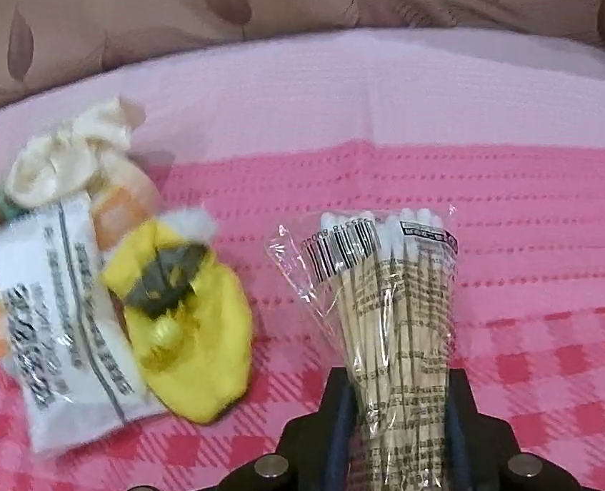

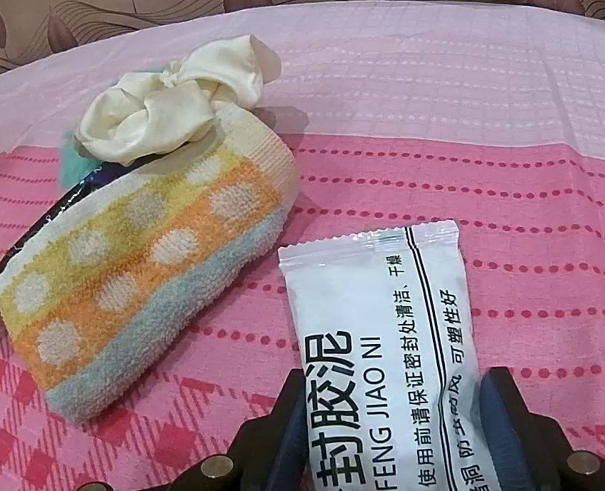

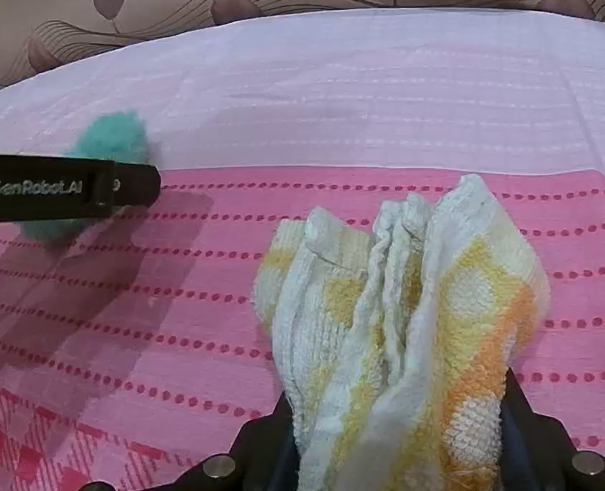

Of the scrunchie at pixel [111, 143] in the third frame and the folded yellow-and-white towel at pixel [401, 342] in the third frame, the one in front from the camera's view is the folded yellow-and-white towel.
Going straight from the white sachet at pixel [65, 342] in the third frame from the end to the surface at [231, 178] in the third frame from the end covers 13.6 centimetres.
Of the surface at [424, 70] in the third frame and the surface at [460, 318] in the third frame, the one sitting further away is the surface at [424, 70] in the third frame.
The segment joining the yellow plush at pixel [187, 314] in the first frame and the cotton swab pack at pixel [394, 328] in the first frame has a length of 8.5 centimetres.
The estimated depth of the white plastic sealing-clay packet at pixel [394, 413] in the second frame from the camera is 9.7 centimetres.
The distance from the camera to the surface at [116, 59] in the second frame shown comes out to 37.6 centimetres.
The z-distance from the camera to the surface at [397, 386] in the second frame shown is 10.1 centimetres.
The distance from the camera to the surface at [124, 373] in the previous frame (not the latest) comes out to 12.8 centimetres.
